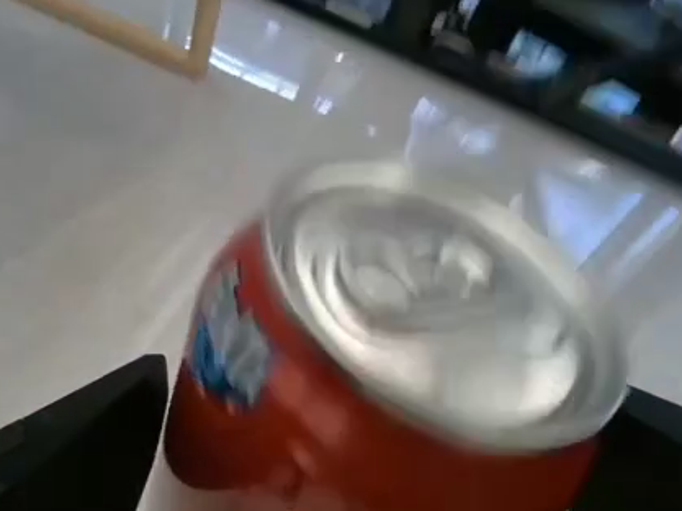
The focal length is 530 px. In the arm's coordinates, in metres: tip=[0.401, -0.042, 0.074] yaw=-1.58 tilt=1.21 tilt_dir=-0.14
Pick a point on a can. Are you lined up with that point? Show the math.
Can: pixel (401, 387)
Where the gripper would land, going straight down: (339, 376)
Gap right in the image ~ -0.007 m (measured parallel to the ground, though from here the point appears right of the landing spot)
Gap up in the image ~ -0.027 m
Image right, in the arm's axes = (cos(yaw), sin(yaw)) = (cos(-1.58), sin(-1.58)) = (-0.009, -1.000)
Image up, in the arm's axes = (-sin(yaw), cos(yaw)) = (1.000, -0.009)
Move = gap right * image right + gap up * image up = -0.007 * (-0.009, -1.000) + (-0.027) * (1.000, -0.009) = (-0.027, 0.007) m
Target = tip + move = (0.401, -0.042) + (-0.027, 0.007) = (0.374, -0.035) m
Distance to move = sqrt((-0.027)**2 + 0.007**2) = 0.028 m
Lined up (within 0.02 m)? 0.028 >= 0.02, so no
